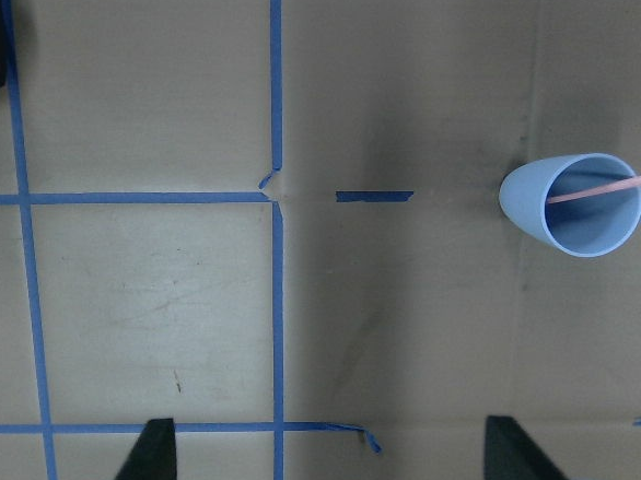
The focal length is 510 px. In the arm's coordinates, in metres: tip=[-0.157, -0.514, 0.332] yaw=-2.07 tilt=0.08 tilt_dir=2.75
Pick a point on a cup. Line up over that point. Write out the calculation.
Cup: at (591, 226)
Going straight down, the gripper lands at: (303, 236)
Error right in the picture: about 0.242 m
Error up in the picture: about 0.017 m
Picture right, in the arm's axes = (cos(yaw), sin(yaw)) = (cos(-2.07), sin(-2.07)) = (-0.479, -0.878)
Picture up, in the arm's axes = (-sin(yaw), cos(yaw)) = (0.878, -0.479)
Move = error right * picture right + error up * picture up = 0.242 * (-0.479, -0.878) + 0.017 * (0.878, -0.479) = (-0.101, -0.221) m
Target = tip + move = (-0.157, -0.514) + (-0.101, -0.221) = (-0.258, -0.735) m
Length of the move = sqrt((-0.101)^2 + (-0.221)^2) = 0.243 m
Already lined up (within 0.02 m)? 0.243 >= 0.02, so no
